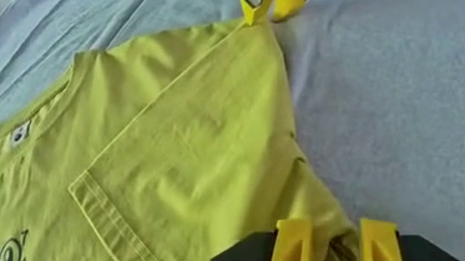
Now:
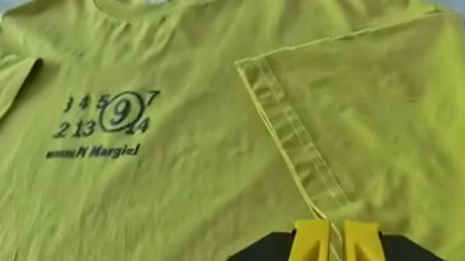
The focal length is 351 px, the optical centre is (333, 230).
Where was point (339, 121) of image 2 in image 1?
[155, 200]
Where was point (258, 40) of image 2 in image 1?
[90, 143]
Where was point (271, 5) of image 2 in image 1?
[97, 102]
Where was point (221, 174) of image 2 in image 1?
out of view
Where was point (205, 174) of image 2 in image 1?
out of view
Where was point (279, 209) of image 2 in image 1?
out of view
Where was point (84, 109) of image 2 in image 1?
out of view
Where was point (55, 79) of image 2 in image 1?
out of view
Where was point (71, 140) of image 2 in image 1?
out of view
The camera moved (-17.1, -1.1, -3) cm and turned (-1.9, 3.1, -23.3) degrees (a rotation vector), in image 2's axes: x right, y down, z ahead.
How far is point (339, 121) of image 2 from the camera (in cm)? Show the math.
In image 1: (155, 200)
Lens distortion: too large to triangulate
Estimated depth: about 34.5 cm
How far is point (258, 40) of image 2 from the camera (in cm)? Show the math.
In image 1: (90, 143)
Lens distortion: too large to triangulate
Estimated depth: about 38.8 cm
